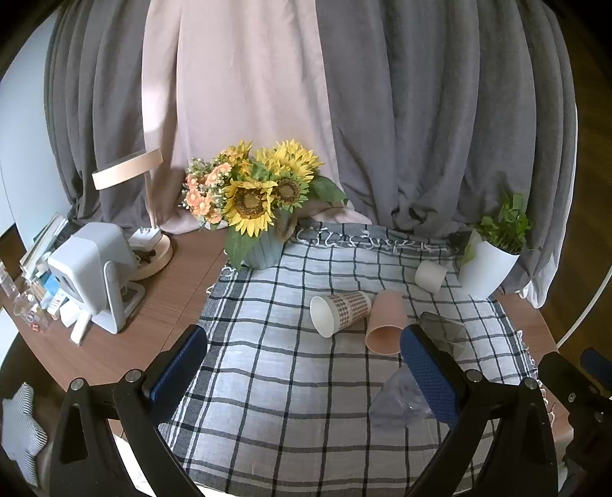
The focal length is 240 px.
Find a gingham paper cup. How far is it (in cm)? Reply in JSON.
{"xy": [332, 313], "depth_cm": 36.1}
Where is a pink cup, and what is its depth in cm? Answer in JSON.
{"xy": [387, 316], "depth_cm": 34.9}
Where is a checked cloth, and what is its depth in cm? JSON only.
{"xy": [271, 416], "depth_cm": 27.7}
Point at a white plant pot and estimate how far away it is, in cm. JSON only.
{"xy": [481, 275], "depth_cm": 43.2}
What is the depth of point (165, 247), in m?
0.543
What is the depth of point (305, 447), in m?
0.242
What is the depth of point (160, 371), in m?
0.066
